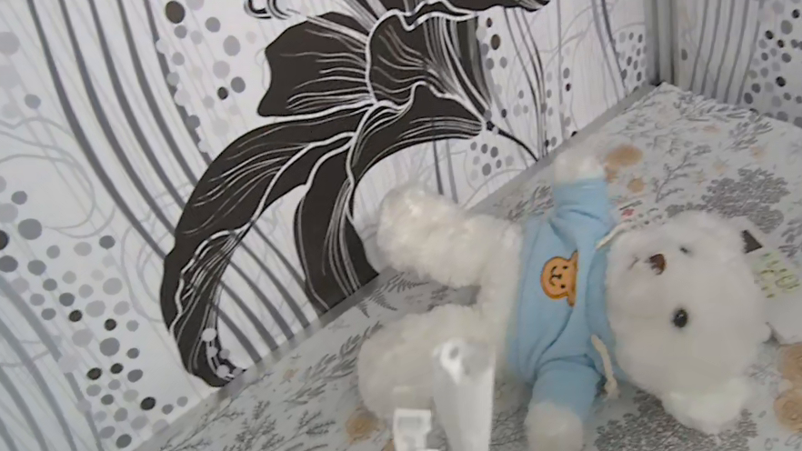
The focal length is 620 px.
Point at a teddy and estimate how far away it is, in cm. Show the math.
Location: (601, 302)
Endpoints: (375, 255), (754, 356)
Size in the image = √((754 − 375)² + (356 − 255)²) = 392 px
True size ≈ 30.0 cm
Distance = focal length × true size ÷ size in the image = 620 × 30.0 ÷ 392 = 47.4 cm
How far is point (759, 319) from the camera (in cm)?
44.1
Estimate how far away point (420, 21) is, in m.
0.625
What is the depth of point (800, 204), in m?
0.611
